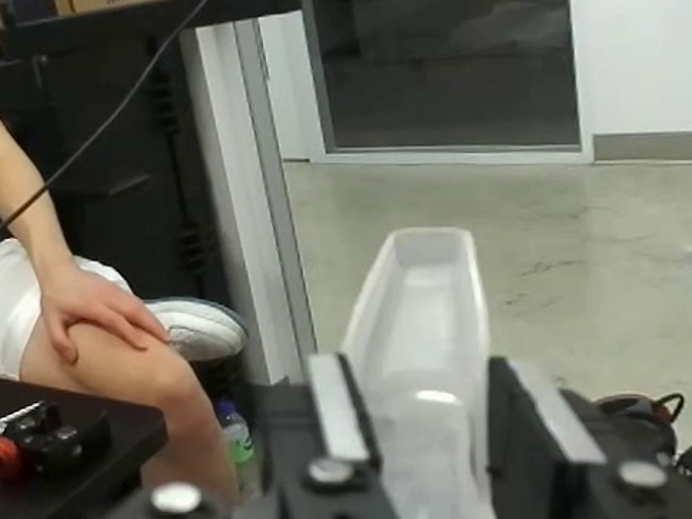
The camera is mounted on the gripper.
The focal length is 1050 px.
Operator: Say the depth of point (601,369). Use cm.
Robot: 246.6
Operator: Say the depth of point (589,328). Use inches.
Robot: 106.0
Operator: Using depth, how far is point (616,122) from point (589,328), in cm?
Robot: 128.6
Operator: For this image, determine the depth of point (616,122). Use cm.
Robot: 376.3
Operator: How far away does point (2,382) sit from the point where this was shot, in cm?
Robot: 73.0
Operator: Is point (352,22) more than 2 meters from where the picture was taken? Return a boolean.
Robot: true
